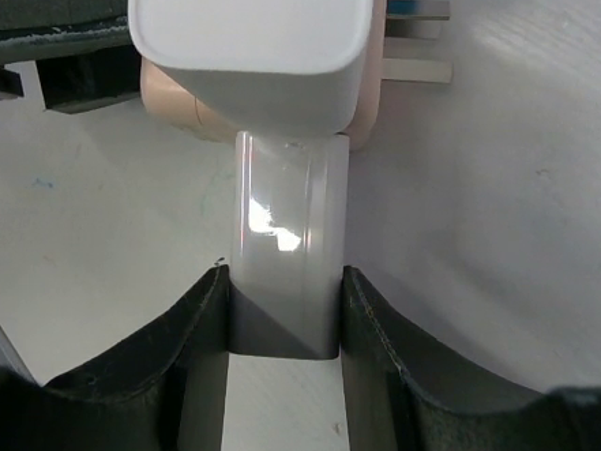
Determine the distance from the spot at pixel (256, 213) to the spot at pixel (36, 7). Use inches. roughly 2.7 inches
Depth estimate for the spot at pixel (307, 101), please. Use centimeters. roughly 8.8 centimeters
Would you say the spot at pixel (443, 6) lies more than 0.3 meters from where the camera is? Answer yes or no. no
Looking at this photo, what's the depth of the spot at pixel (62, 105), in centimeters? roughly 18.8 centimeters
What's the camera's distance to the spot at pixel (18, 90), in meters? roughly 0.190 meters
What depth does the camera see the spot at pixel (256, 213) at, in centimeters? roughly 13.1 centimeters
